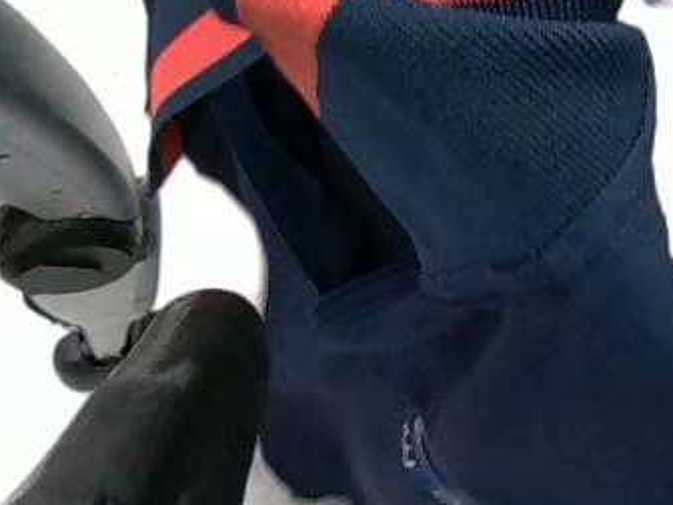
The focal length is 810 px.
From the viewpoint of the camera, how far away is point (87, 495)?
6.4cm

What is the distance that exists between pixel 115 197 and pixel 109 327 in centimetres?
21.5

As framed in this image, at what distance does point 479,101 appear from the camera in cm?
8.5

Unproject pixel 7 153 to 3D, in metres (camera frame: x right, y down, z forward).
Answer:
(-0.144, -0.043, 0.380)

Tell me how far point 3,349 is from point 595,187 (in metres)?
0.875

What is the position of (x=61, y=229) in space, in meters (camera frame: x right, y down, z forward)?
(-0.143, -0.012, 0.447)

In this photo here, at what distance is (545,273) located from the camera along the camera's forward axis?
0.331ft

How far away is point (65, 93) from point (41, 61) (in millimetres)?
20

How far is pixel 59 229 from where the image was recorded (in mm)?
447

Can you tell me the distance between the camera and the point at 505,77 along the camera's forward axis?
0.083 m

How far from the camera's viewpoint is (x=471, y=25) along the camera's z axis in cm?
8.3

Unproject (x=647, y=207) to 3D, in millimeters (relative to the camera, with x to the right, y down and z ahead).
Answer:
(40, -6, 101)

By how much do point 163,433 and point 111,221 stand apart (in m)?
0.405

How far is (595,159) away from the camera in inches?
3.51

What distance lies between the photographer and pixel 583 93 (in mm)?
85

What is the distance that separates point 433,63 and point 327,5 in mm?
16

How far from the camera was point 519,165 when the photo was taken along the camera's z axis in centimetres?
8.8
